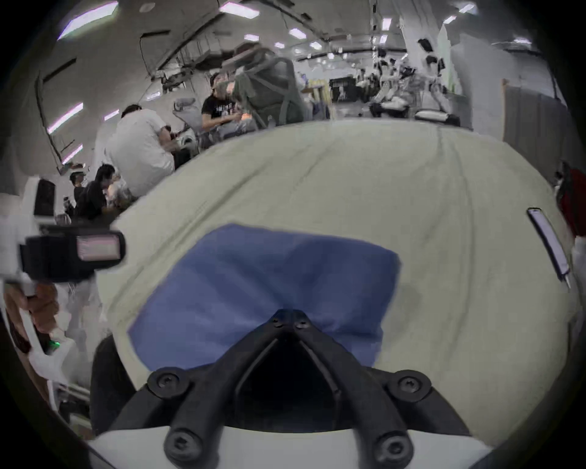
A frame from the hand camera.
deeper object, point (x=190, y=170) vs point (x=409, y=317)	Point (x=190, y=170)
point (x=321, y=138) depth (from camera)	50.1 centimeters
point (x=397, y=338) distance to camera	10.6 centimeters
